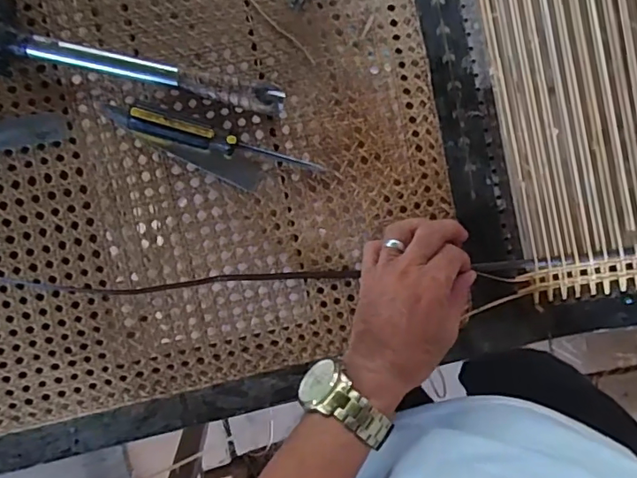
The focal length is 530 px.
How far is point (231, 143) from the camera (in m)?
0.43
